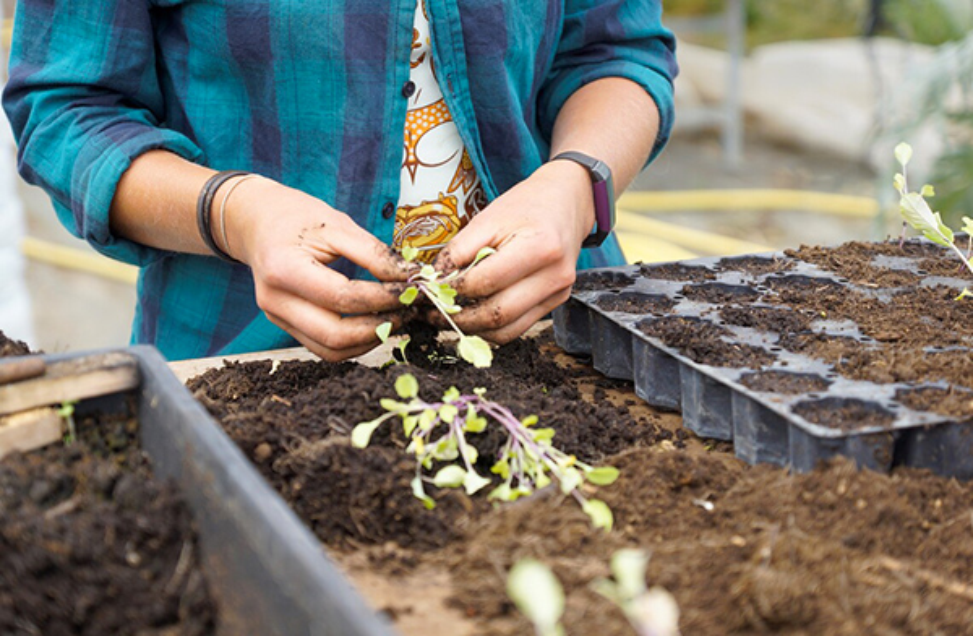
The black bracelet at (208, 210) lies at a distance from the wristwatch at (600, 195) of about 28.8 cm.
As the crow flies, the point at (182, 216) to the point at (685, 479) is 41.8 cm.
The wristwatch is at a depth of 110.5 cm.
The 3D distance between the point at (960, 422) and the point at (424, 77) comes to 50.3 cm.
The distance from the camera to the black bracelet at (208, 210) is 103.0 cm.
